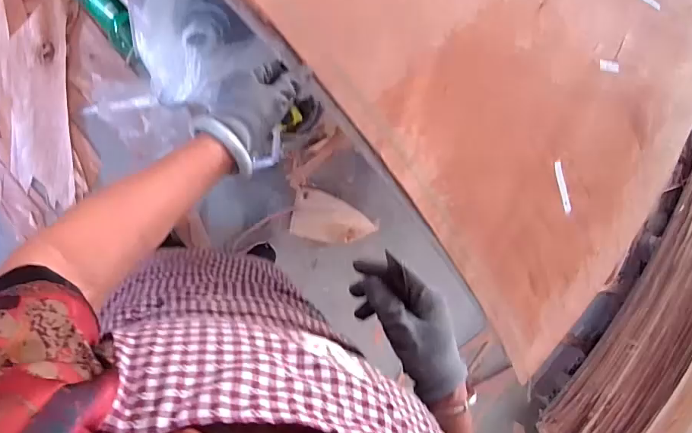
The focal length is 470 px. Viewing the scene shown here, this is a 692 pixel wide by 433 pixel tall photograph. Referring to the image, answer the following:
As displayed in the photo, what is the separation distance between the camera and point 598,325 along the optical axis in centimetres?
182.7

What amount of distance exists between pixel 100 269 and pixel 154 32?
0.379 meters

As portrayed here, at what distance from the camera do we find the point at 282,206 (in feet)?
4.245

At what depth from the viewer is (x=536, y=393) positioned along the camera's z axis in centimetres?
174.3

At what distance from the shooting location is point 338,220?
4.446 ft

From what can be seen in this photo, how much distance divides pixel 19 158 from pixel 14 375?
116.9 centimetres

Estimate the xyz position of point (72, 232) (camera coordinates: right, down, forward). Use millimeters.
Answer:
(-179, 14, 273)

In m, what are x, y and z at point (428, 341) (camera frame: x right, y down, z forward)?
(0.074, 0.106, 0.390)

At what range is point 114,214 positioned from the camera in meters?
0.299

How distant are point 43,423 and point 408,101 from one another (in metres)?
0.457

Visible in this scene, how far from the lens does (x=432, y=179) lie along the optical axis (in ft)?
1.710

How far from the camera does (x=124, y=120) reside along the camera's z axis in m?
0.578

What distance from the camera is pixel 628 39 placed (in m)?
0.647

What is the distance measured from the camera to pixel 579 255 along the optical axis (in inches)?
24.81

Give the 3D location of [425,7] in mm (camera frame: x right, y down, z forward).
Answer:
(102, -231, 494)
